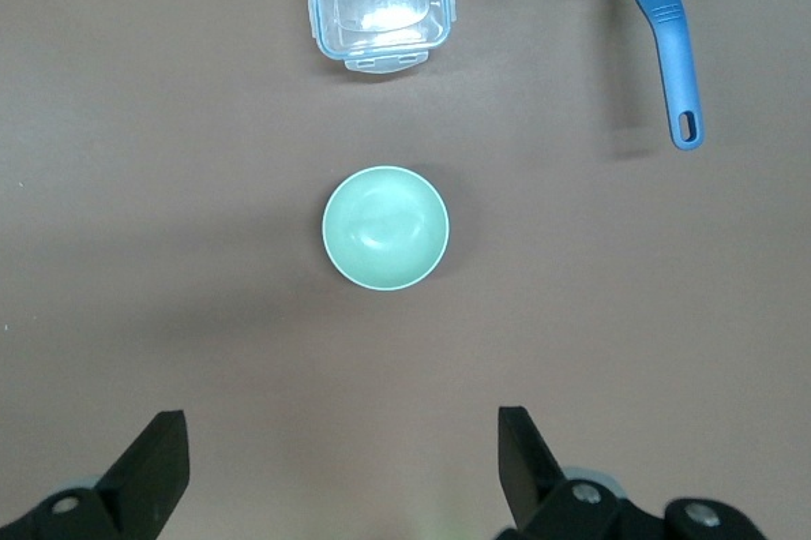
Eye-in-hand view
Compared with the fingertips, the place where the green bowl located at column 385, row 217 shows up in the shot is higher.
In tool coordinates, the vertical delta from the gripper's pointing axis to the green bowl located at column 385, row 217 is 18 mm up.
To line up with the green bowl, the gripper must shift right.
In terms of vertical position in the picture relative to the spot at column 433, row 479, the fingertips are further up.
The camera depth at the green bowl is 599 mm.
